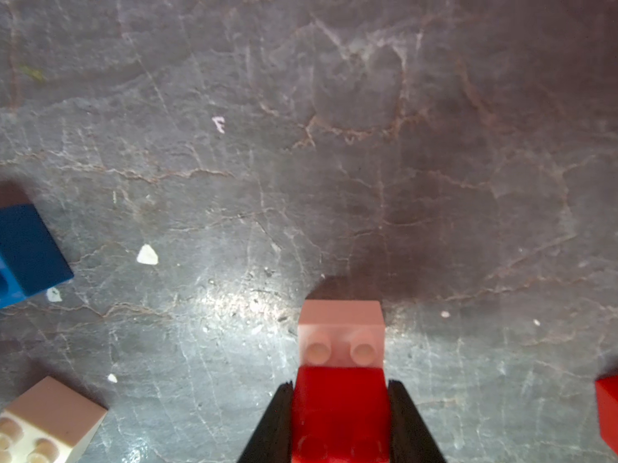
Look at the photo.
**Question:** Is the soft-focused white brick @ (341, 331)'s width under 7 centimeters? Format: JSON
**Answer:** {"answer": true}

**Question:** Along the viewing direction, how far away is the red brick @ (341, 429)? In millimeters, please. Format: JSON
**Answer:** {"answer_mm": 85}

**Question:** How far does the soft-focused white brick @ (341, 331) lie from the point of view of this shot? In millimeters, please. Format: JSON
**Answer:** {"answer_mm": 101}

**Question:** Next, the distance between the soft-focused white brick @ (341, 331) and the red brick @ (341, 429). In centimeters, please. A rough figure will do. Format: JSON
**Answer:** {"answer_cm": 3}

